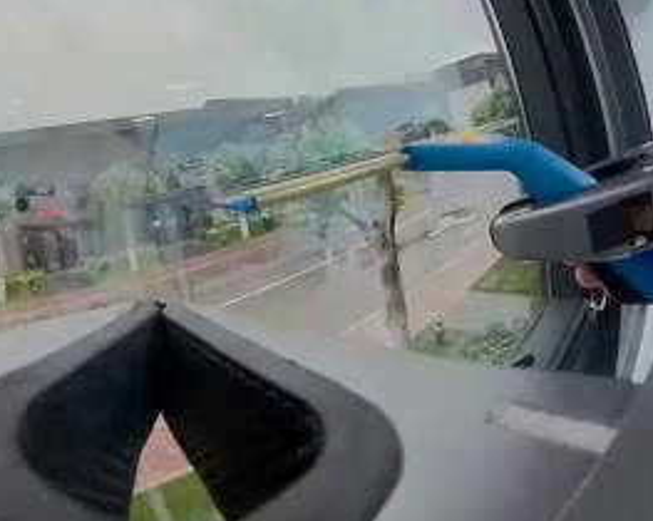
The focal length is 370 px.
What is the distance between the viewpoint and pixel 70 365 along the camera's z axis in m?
0.068

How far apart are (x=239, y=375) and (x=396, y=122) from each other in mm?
358

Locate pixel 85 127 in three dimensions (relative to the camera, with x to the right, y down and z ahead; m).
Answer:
(-0.143, -0.076, 0.186)

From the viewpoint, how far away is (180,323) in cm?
9.6

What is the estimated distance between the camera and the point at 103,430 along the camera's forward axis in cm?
8.0

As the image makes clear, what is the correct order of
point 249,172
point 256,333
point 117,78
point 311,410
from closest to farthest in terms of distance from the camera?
point 311,410, point 256,333, point 117,78, point 249,172

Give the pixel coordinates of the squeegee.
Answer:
[520,164]

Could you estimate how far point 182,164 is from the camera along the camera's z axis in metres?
0.235

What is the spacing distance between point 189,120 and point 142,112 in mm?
35

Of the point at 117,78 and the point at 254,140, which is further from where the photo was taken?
the point at 254,140

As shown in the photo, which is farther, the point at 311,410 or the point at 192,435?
the point at 192,435

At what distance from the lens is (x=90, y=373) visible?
7.3 centimetres

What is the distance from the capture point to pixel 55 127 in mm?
173

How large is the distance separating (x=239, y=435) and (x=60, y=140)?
194mm

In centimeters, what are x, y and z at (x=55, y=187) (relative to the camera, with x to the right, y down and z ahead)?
(-15.6, -3.5, 18.0)

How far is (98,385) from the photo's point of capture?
76mm

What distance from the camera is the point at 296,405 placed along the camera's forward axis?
0.252ft

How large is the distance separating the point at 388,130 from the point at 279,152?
0.143 metres
